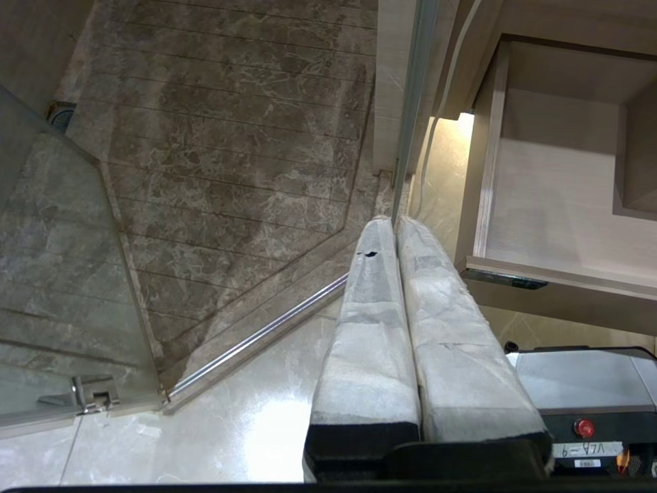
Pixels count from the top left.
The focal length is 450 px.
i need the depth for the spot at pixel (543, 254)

~25 in

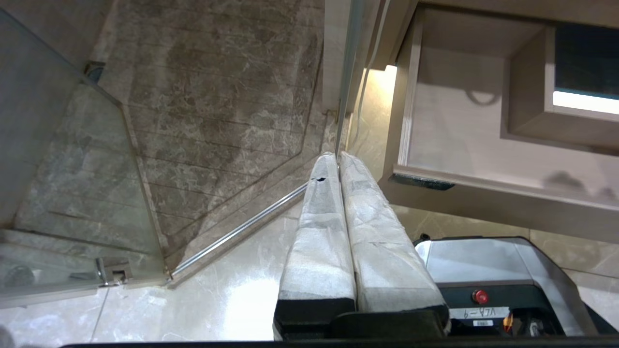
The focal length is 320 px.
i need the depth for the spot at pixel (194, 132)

~34 in

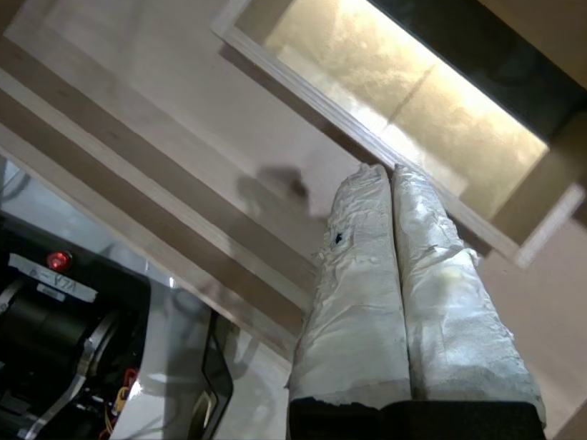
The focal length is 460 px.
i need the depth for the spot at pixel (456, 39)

~22 in

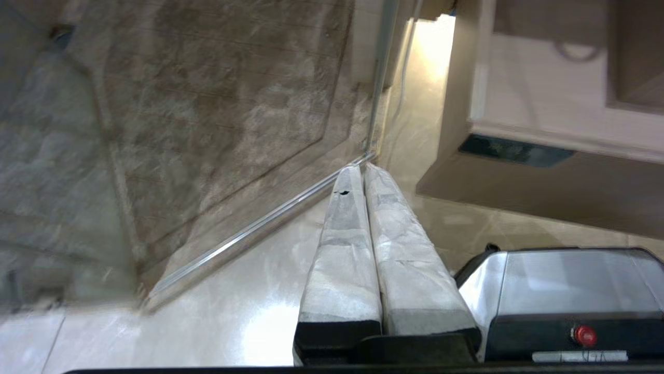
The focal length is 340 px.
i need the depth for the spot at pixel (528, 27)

~20 in

